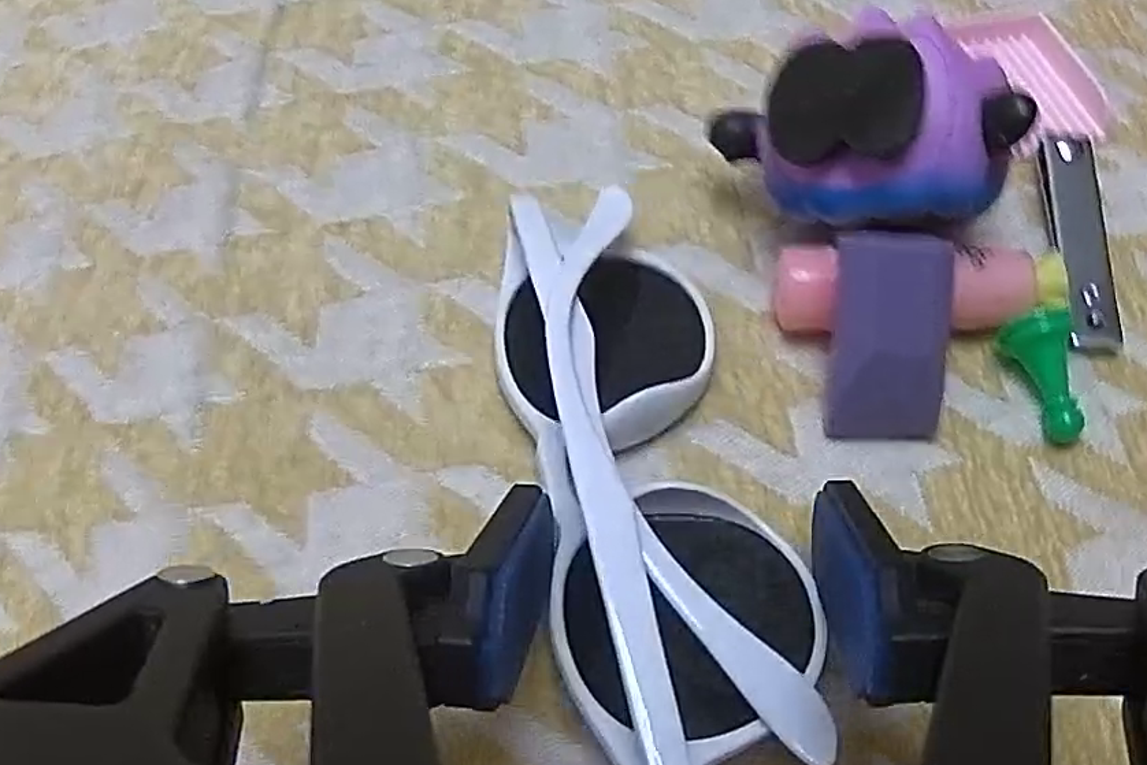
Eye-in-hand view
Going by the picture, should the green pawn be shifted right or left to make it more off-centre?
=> right
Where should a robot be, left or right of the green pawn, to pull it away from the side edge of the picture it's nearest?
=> left
